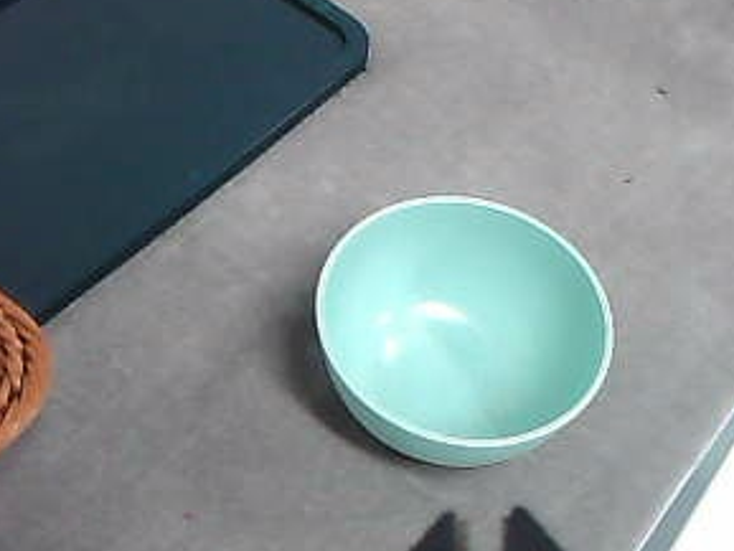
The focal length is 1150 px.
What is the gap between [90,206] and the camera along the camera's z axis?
537 mm

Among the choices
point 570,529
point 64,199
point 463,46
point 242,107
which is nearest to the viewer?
point 570,529

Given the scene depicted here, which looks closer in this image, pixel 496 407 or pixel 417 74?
pixel 496 407

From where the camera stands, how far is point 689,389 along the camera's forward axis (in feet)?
1.693

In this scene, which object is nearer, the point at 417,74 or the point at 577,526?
the point at 577,526

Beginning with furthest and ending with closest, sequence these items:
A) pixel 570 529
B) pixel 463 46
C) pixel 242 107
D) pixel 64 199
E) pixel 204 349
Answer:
pixel 463 46 > pixel 242 107 > pixel 64 199 > pixel 204 349 > pixel 570 529

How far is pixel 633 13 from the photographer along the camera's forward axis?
67.3cm

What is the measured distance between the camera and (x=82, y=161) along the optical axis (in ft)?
1.814

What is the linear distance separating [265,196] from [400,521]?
17.7cm

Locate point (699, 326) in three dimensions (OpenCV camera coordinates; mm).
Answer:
(159, 24, 539)

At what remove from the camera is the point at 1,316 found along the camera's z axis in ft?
1.390

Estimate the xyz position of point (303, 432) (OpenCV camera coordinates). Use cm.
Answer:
(-2.6, 6.5, 48.4)

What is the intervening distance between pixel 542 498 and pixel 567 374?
0.176 ft

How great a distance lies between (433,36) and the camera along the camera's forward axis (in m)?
0.639

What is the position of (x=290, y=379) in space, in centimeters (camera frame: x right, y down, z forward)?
(-3.2, 4.5, 49.9)

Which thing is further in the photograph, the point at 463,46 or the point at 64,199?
the point at 463,46

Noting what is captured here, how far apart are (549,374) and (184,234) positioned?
18.1cm

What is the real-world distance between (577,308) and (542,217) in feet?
0.328

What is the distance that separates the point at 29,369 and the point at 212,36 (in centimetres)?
25.4

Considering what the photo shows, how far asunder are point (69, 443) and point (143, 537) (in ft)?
0.165

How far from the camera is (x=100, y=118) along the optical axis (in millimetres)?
570

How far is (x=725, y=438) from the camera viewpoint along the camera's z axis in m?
0.508

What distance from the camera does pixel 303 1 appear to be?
2.078 feet
